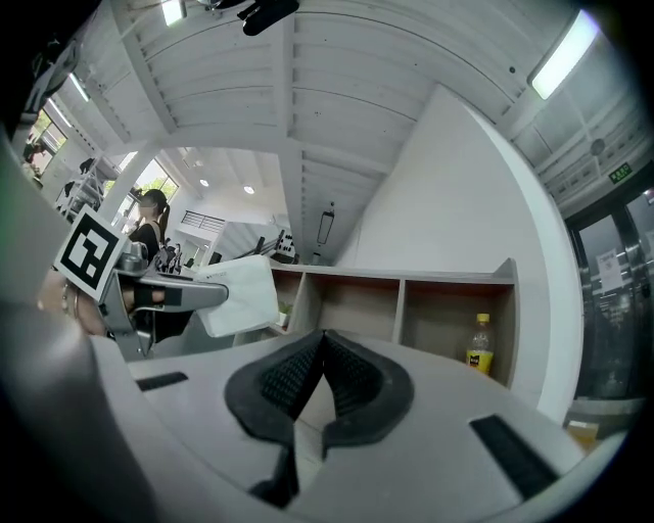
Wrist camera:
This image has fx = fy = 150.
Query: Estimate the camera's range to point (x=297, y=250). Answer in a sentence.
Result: From where the picture was taken, point (x=297, y=250) is about 4.83 m away.
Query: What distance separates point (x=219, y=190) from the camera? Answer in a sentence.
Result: Point (x=219, y=190) has a depth from the camera of 6.01 m.
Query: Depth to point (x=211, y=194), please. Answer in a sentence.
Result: In camera coordinates, point (x=211, y=194) has a depth of 6.42 m.
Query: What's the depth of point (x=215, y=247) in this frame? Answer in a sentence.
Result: Along the camera's viewing axis, point (x=215, y=247) is 2.81 m out.
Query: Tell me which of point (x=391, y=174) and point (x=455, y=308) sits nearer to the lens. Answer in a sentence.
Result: Of point (x=391, y=174) and point (x=455, y=308), the camera is closer to point (x=455, y=308).
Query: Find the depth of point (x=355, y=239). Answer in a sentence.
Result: The estimated depth of point (x=355, y=239) from the camera is 2.54 m.
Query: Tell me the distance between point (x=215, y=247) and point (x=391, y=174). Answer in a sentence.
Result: The Euclidean distance from point (x=215, y=247) to point (x=391, y=174) measures 3.40 m.
